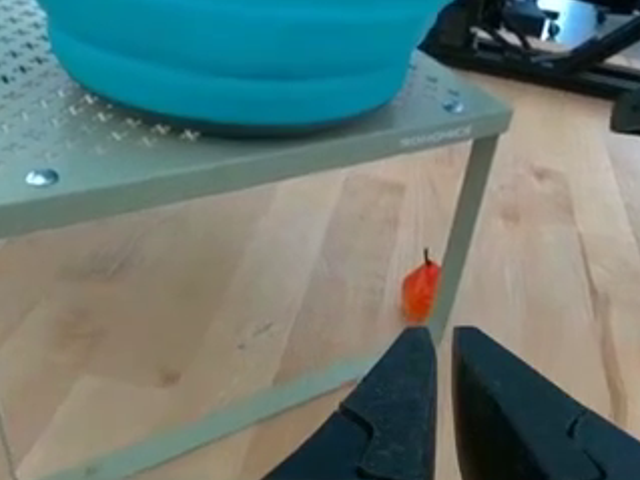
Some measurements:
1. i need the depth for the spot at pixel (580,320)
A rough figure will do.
0.41 metres
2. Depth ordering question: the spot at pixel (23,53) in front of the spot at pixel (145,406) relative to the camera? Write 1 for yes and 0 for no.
1
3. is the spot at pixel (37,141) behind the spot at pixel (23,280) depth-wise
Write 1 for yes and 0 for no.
0
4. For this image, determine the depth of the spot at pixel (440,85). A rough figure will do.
0.30 metres
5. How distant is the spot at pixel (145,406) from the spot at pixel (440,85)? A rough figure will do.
0.21 metres
